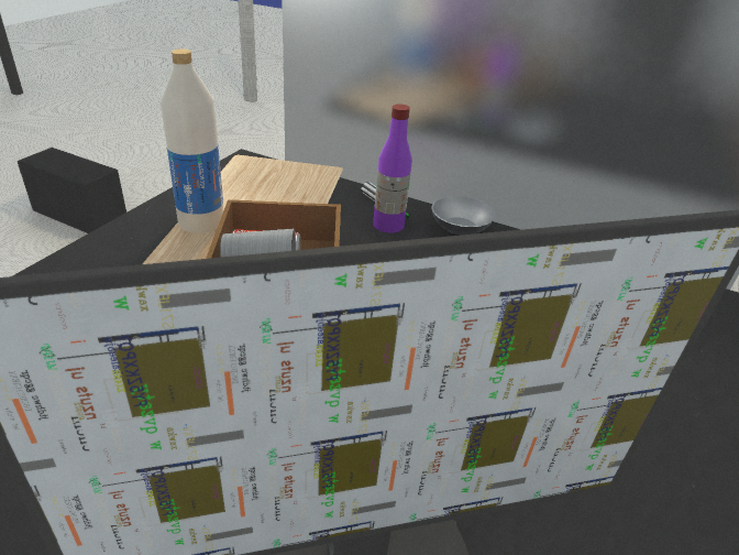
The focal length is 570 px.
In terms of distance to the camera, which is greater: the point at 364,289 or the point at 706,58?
The point at 706,58, it's more distant.
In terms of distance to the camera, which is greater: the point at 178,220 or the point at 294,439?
The point at 178,220, it's more distant.
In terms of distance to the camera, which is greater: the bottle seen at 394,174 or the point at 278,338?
The bottle seen at 394,174, it's more distant.
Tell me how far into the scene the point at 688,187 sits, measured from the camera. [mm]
About 1140 millimeters from the camera.
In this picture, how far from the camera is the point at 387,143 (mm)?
Approximately 994 millimeters.
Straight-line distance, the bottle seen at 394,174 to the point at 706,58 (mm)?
The distance is about 574 millimeters.
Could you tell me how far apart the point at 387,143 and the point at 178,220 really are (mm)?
I'd say 409 millimeters.
